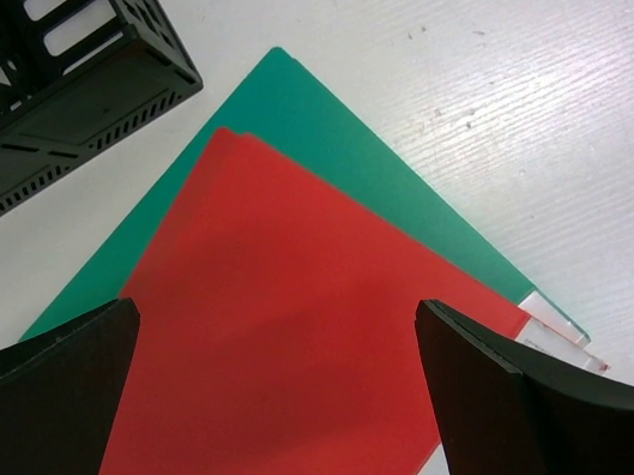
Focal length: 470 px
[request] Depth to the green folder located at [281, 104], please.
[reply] Roughly 27.1 cm.
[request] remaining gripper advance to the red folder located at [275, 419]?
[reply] 1.8 cm forward.
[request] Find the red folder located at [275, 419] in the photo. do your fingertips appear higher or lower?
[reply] Higher.
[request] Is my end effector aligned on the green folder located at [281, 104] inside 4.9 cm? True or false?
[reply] true
